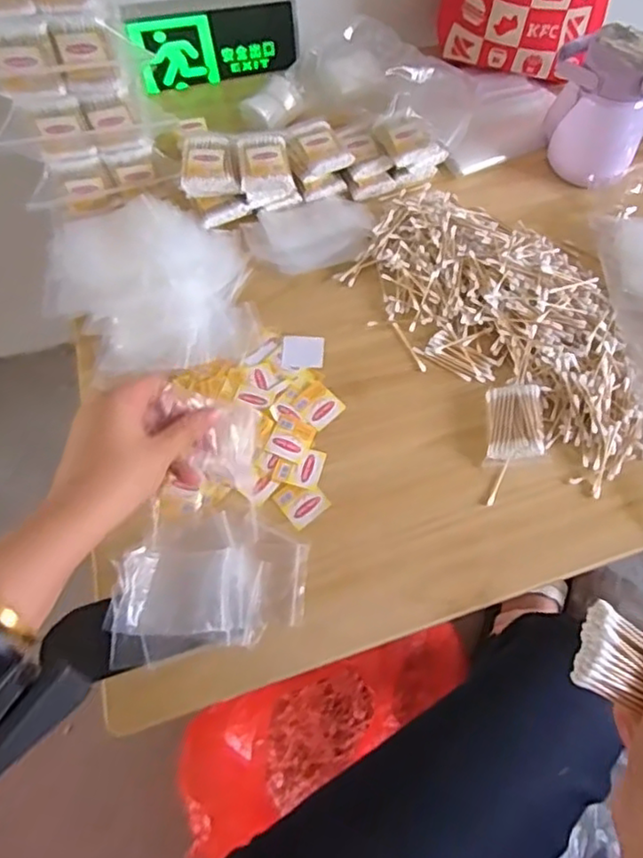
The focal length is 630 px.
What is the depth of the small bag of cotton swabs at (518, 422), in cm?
62.1
